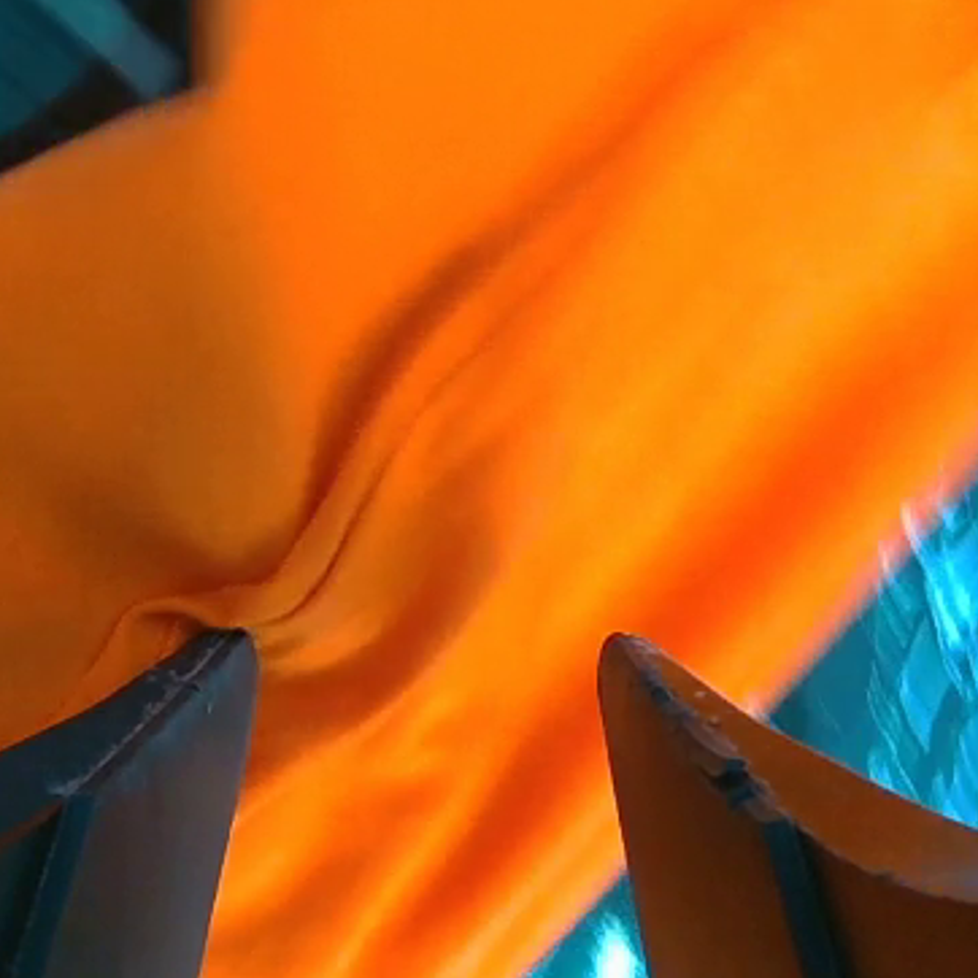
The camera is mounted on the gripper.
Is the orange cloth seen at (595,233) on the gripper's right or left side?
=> right
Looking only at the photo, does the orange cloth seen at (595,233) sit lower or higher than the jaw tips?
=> higher
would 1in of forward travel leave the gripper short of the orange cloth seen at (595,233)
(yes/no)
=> yes
